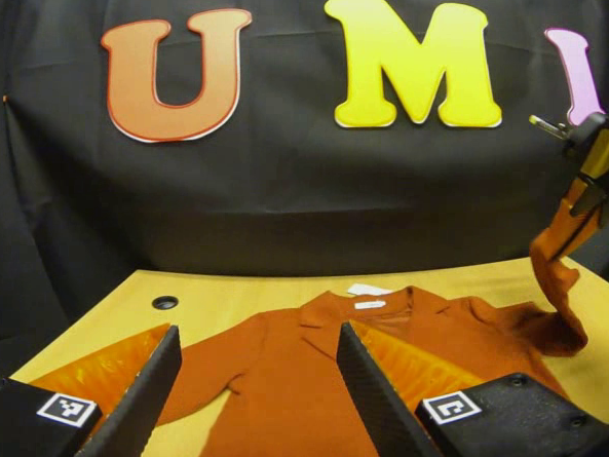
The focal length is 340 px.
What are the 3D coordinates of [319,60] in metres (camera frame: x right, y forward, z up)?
(0.035, 0.508, 0.333)

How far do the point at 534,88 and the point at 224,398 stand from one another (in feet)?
2.705

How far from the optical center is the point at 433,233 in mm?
622

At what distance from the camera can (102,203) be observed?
1.932ft

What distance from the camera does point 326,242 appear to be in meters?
0.632

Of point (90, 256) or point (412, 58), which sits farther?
point (90, 256)

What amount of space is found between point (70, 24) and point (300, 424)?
904 millimetres

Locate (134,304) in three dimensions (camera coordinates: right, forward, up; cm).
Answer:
(-32.4, 56.3, -17.7)

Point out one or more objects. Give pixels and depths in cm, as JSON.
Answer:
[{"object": "yellow table", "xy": [225, 296], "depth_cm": 61.7}, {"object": "orange cardigan", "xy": [275, 425], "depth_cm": 30.2}]

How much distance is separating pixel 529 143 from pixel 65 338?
37.76 inches

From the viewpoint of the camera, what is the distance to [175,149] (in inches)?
21.54

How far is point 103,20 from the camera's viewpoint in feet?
1.513

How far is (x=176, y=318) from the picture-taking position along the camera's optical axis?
1.733ft

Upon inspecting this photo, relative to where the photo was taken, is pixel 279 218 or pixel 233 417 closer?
pixel 233 417

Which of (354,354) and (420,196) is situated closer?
(354,354)

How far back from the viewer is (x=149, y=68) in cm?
50.2

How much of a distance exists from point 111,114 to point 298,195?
40.9 cm

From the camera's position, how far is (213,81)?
0.516 metres
